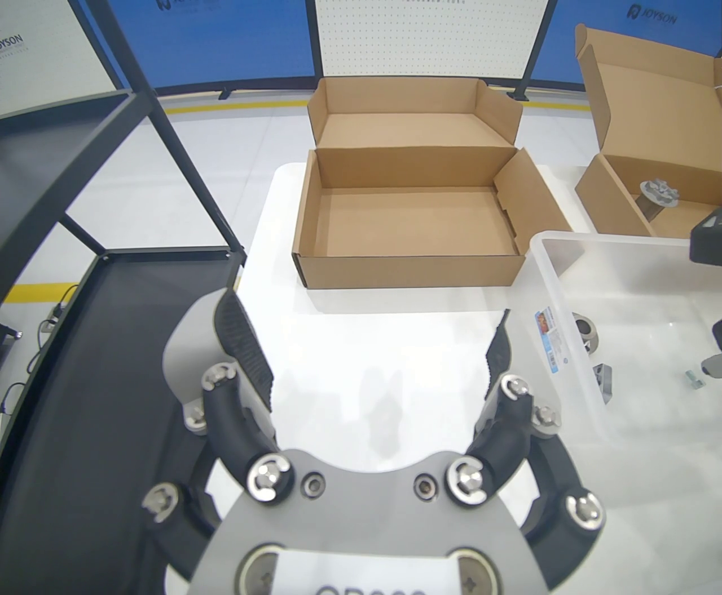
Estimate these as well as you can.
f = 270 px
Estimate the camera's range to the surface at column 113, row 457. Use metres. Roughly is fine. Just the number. 0.41
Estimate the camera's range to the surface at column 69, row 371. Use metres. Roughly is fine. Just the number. 0.50
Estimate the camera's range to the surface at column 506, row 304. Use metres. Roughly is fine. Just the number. 0.32
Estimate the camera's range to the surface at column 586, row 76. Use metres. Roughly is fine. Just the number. 0.38
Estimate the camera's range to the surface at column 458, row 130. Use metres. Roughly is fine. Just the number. 0.44
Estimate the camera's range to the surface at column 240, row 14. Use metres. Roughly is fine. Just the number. 1.25
